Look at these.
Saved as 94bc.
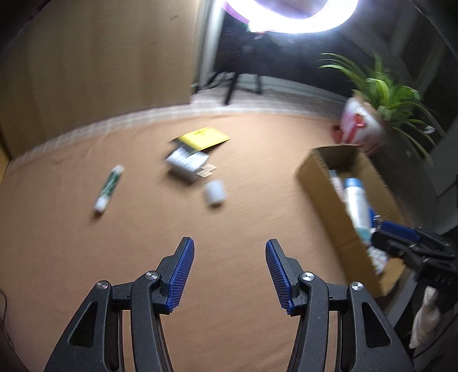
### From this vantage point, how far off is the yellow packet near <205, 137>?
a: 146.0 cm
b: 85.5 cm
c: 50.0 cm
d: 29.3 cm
d

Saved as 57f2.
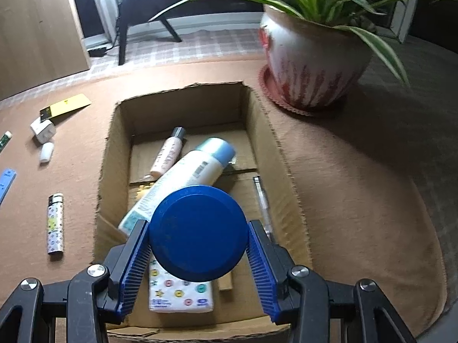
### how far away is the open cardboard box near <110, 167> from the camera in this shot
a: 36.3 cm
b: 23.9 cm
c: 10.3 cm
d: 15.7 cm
b

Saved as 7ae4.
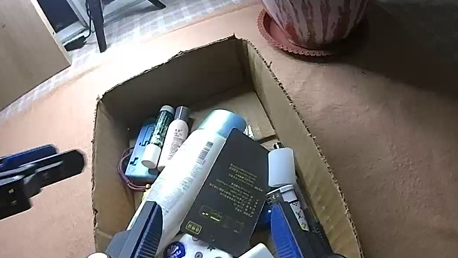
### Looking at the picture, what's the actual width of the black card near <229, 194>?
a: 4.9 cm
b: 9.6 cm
a

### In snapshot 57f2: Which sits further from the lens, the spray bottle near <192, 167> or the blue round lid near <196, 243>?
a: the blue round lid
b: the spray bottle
b

